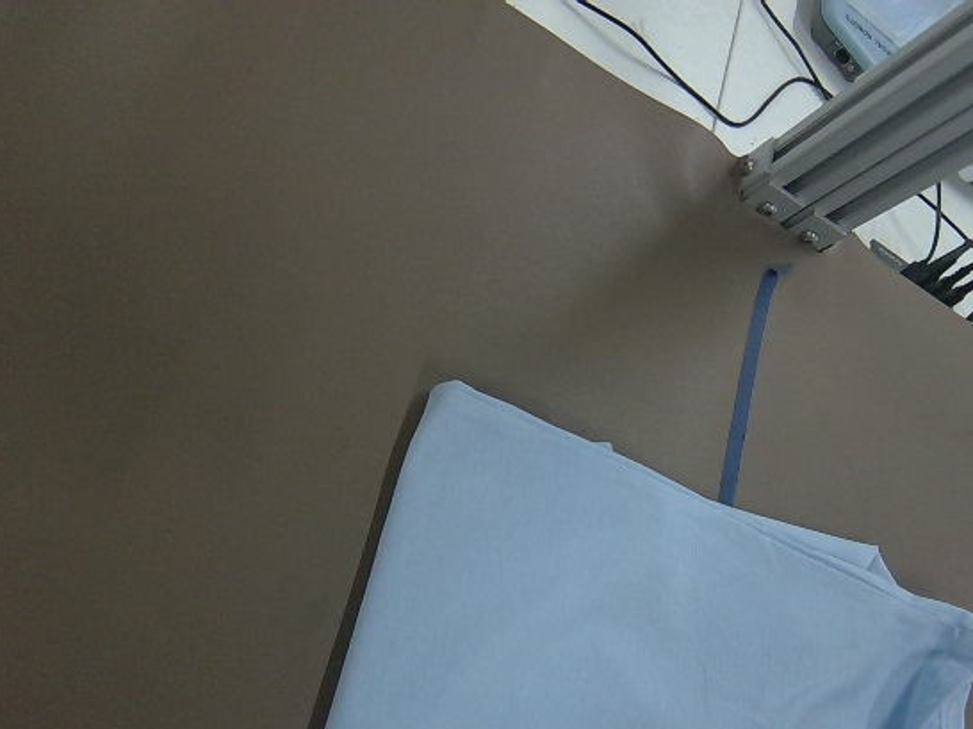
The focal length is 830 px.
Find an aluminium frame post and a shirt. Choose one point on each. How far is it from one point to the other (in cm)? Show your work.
Aluminium frame post: pixel (920, 107), depth ≈ 38.7 cm
Shirt: pixel (653, 678), depth ≈ 36.8 cm
Gap in the image plane ≈ 29.1 cm
Depth gap = 38.7 - 36.8 = 1.9 cm
Straight-line distance = √(gap in the image plane² + depth gap²) = √(29.1² + 1.9²) = 29.2 cm
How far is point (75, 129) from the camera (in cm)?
30.4
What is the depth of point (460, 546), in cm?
33.9
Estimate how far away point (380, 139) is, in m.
0.367
